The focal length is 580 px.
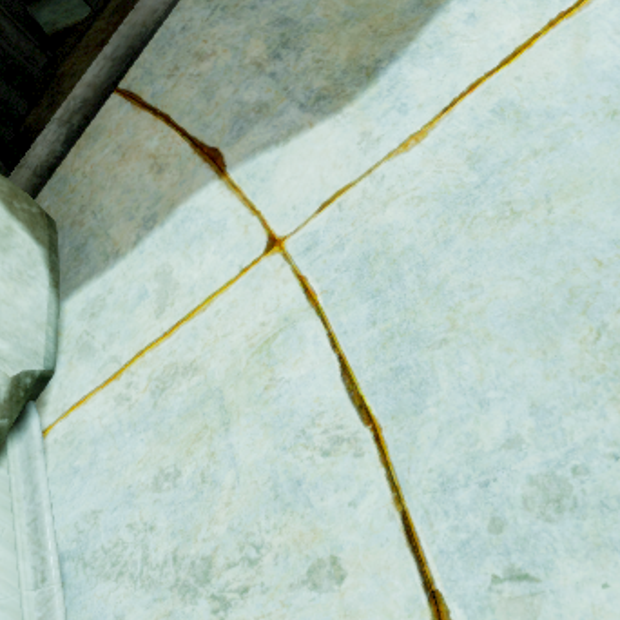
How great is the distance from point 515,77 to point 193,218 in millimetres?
1121

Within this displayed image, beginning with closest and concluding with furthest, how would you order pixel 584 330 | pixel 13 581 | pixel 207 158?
pixel 584 330
pixel 13 581
pixel 207 158

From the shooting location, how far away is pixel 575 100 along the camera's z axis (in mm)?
1550

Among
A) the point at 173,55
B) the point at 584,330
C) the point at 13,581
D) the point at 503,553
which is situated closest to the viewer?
the point at 503,553

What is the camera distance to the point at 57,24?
16.8 feet

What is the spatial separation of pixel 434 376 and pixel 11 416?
4.47 feet

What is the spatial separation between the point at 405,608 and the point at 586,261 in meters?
0.88

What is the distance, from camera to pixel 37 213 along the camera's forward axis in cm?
235

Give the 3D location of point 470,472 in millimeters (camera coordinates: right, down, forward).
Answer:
(355, 361, 1242)

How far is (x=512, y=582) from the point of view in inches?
43.6

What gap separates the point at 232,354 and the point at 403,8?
132 centimetres

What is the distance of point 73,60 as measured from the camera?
328cm

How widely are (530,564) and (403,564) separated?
0.87ft

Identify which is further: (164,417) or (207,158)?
(207,158)

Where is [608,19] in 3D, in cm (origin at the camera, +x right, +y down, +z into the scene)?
(83, -80, 162)

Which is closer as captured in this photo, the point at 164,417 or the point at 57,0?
the point at 164,417

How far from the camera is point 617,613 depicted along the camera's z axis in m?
1.01

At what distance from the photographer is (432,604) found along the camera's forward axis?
116 centimetres

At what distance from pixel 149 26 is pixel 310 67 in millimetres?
1035

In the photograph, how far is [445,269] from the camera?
1504 millimetres

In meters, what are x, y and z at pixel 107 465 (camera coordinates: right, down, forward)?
(-0.60, 0.47, 1.74)

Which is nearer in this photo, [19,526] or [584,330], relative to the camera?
[584,330]
